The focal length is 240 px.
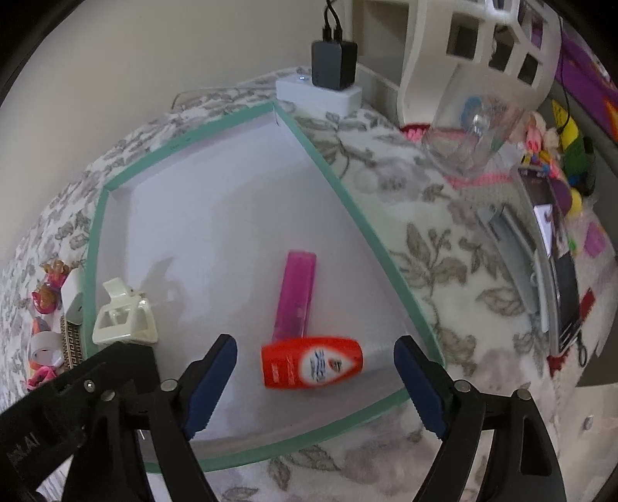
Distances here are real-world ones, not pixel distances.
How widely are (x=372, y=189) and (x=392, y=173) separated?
0.106ft

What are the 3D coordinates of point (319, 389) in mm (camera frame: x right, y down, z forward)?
(4, 71, 132)

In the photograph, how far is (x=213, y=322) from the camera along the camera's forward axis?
152mm

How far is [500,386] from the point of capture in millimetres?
122

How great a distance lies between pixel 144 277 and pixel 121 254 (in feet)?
0.17

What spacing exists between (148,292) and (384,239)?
195 millimetres

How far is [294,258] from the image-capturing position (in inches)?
6.14

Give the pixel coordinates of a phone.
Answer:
[556,247]

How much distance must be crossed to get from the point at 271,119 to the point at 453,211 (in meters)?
0.22

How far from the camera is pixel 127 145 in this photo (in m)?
0.28

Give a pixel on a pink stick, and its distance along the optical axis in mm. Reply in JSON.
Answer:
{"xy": [296, 295], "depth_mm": 147}

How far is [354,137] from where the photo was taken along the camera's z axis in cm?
22.7

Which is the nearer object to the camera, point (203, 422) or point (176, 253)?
point (203, 422)

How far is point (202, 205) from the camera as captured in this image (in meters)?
0.19

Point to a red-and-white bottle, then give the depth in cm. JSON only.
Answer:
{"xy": [313, 361], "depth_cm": 11.2}

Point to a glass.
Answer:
[471, 132]

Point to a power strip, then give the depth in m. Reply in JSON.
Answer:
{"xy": [319, 95], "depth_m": 0.239}

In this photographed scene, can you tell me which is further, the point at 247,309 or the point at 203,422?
the point at 247,309

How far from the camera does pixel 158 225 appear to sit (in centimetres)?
19.0

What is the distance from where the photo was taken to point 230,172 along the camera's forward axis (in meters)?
0.21

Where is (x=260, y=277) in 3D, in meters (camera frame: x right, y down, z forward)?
(-0.036, 0.004, 0.163)

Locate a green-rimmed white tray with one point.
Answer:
[340,181]

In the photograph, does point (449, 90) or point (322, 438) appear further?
point (449, 90)
